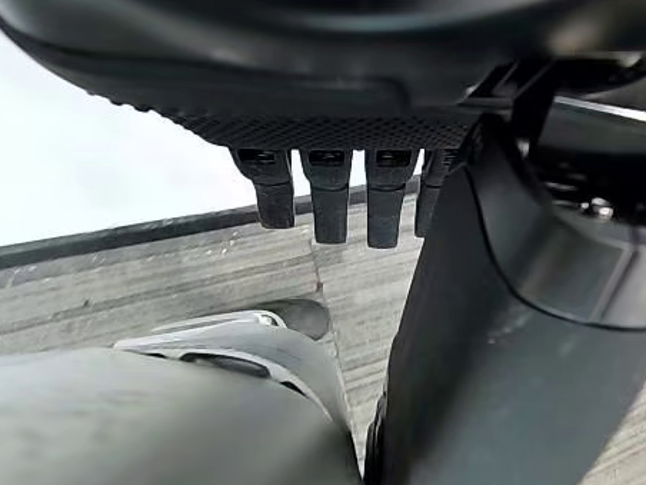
In this photo, of the point at [586, 431] and the point at [329, 193], the more distant one is the point at [329, 193].
The segment joining the point at [386, 302] and the point at [137, 457] has a length of 48.5 centimeters.
From the viewpoint of this photo, the point at [305, 273] is 54.9 centimeters away.
Out of the point at [579, 212] and the point at [137, 457], the one further from the camera is the point at [137, 457].
